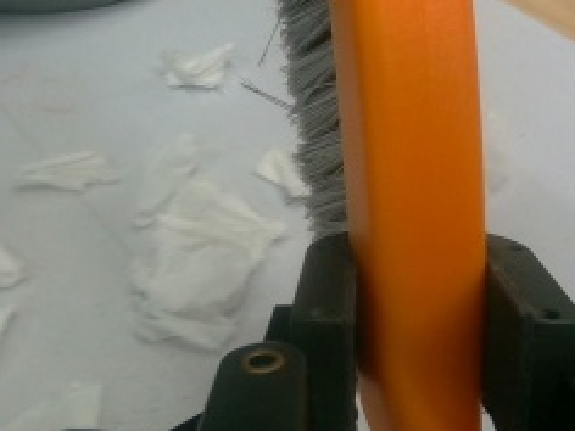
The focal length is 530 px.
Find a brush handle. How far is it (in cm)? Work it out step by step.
Pixel: (412, 200)
Edges: (356, 253), (484, 242)
Size in pixels = √((484 - 356)² + (253 - 242)²) = 128 px
Real size ≈ 2.2 cm
Depth = focal length · real size / size in pixels = 530 · 2.2 / 128 = 9.1 cm
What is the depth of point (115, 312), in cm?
21.9
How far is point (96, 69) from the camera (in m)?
0.301
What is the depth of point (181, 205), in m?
0.242
